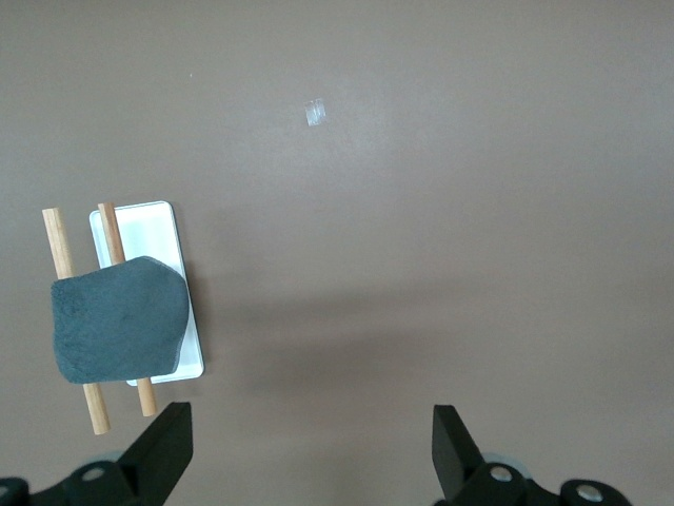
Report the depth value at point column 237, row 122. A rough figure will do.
52 cm.
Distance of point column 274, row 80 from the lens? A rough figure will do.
51 cm.
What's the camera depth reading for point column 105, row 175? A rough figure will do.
52 cm.
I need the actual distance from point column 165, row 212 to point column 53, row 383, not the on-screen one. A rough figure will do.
29 cm.
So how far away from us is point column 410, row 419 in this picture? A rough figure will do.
57 cm.
